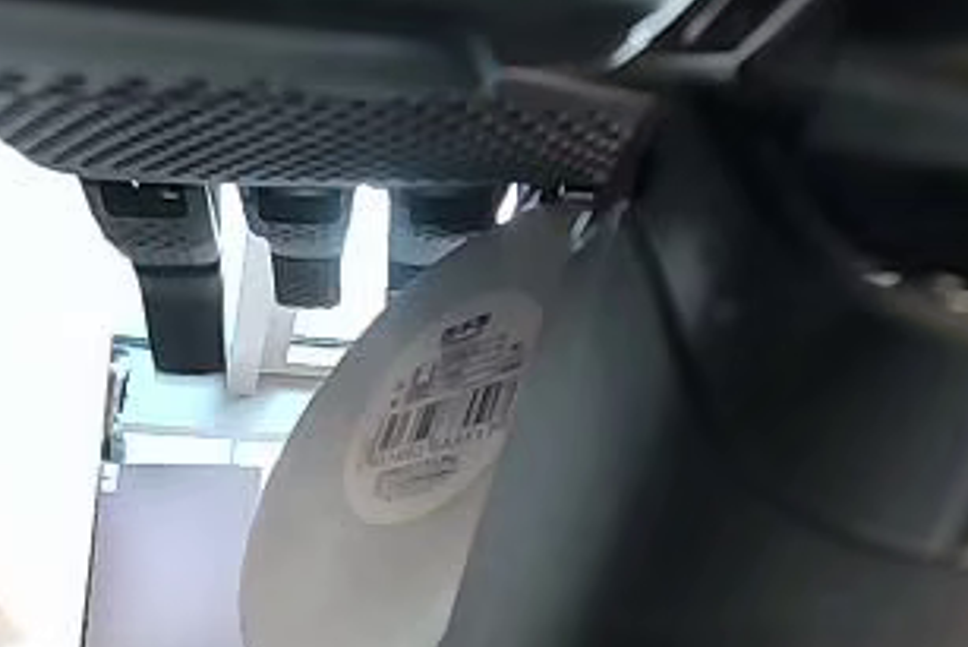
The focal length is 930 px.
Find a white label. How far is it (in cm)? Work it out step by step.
Pixel: (436, 421)
Endpoints: (387, 522), (503, 290)
Apparent span = √((503 − 387)² + (522 − 290)²) = 259 px
Actual span ≈ 2.7 cm
Depth = focal length × actual span / apparent span = 930 × 2.7 / 259 = 9.7 cm
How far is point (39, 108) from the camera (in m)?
0.074
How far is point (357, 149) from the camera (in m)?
0.080
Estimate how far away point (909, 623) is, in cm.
4.8
